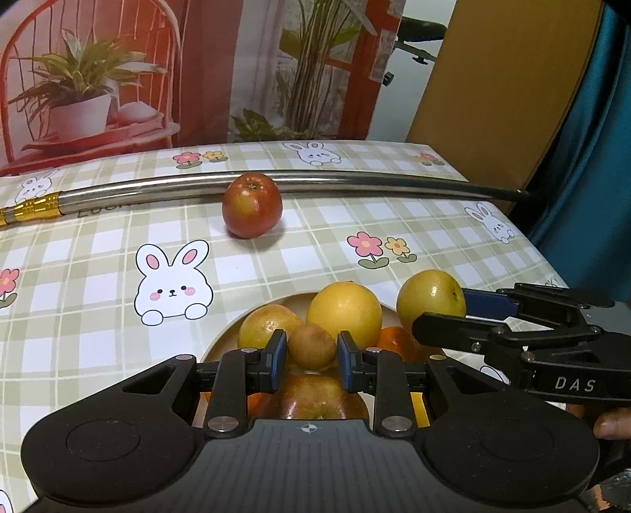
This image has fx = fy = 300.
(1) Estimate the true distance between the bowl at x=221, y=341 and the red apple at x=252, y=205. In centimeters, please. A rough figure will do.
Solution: Around 13 cm.
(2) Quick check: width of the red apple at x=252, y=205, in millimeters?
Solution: The red apple at x=252, y=205: about 59 mm.
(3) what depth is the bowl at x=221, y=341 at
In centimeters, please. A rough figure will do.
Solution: Around 19 cm.
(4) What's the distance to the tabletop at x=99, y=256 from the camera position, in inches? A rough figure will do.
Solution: Around 9 in.
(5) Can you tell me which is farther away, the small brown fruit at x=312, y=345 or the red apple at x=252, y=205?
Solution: It's the red apple.
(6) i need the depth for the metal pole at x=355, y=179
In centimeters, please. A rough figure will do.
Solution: Maybe 37 cm.
